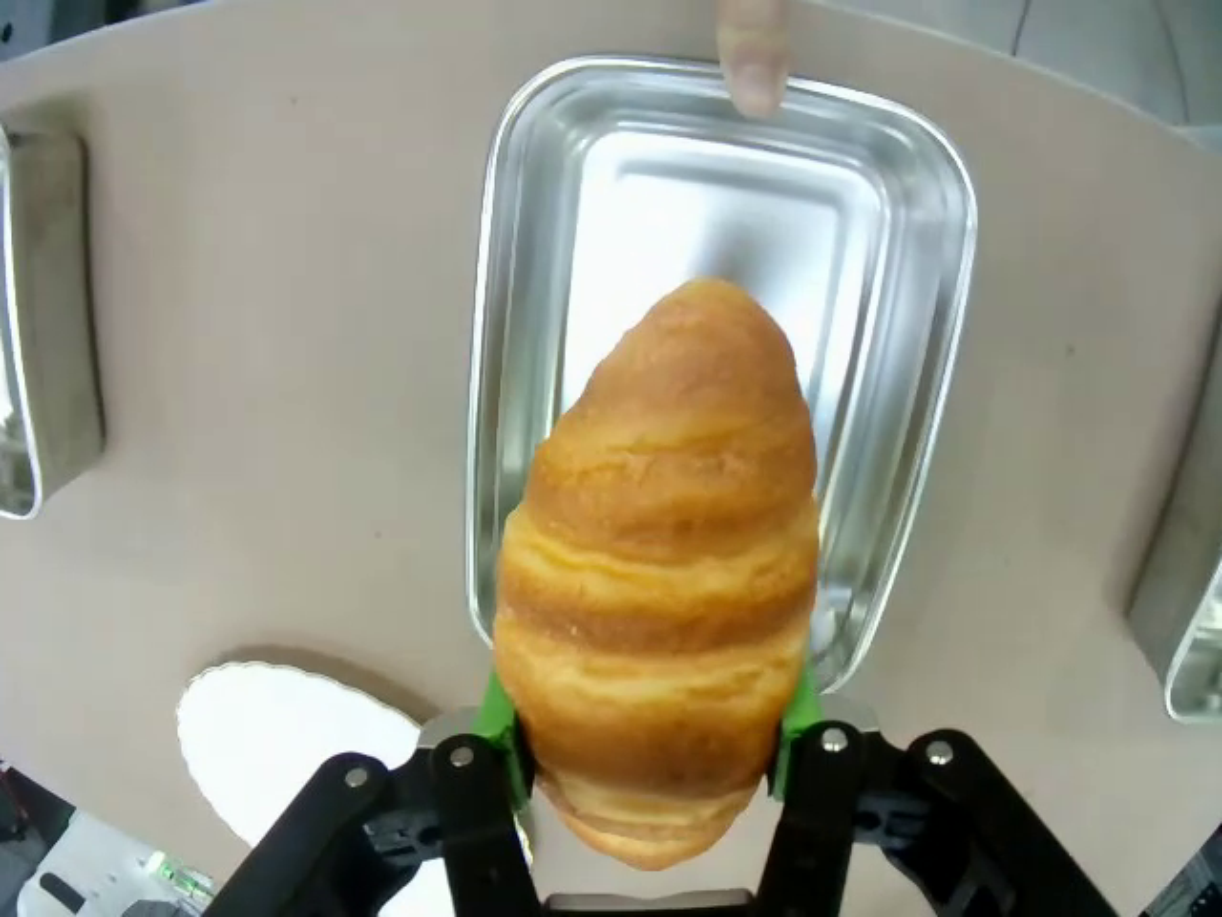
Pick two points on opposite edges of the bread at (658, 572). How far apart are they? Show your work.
Real size ≈ 5.3 cm
Endpoints: (498, 559), (814, 586)
Size in pixels = √((814 - 498)² + (586 - 559)²) = 317 px
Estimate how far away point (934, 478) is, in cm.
23.6
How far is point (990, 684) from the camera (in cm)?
26.7
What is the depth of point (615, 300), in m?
0.22
